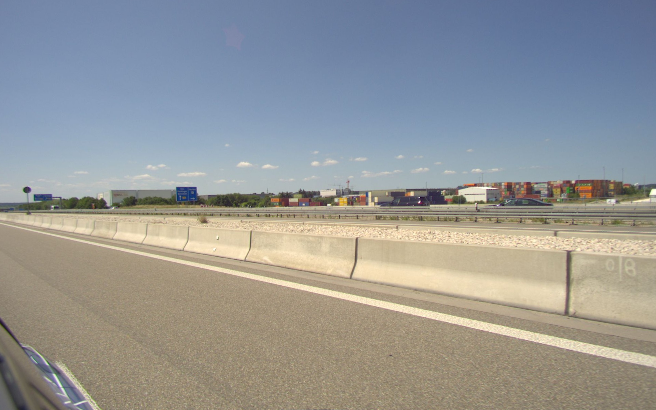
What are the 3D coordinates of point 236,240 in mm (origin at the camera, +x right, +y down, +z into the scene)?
(-2427, 998, 9581)

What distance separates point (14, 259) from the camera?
34.3 ft

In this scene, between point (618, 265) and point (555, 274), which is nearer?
point (618, 265)

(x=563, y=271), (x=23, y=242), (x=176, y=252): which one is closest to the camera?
(x=563, y=271)

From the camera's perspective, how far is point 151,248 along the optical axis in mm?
12471

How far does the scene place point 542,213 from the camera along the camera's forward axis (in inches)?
882

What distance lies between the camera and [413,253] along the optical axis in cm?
604

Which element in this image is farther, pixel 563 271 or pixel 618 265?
pixel 563 271

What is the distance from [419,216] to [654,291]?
21.8 m

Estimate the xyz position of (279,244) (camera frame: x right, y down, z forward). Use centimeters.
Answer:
(-105, 96, 833)

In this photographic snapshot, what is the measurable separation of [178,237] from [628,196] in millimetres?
34047

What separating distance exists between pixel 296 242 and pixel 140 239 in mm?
9059

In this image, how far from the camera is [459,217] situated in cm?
2507

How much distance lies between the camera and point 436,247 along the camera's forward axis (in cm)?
575

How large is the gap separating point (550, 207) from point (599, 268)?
67.4ft

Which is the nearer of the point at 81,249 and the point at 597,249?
the point at 597,249

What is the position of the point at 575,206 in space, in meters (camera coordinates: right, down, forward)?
(15.47, 0.16, 20.88)

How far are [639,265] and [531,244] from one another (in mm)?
1454

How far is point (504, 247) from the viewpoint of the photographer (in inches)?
199

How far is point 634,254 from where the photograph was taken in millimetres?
4126

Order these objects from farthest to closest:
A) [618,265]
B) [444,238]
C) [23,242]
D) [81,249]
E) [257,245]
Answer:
[23,242]
[81,249]
[257,245]
[444,238]
[618,265]

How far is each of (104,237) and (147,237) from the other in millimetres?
4935

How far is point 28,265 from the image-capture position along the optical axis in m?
9.02
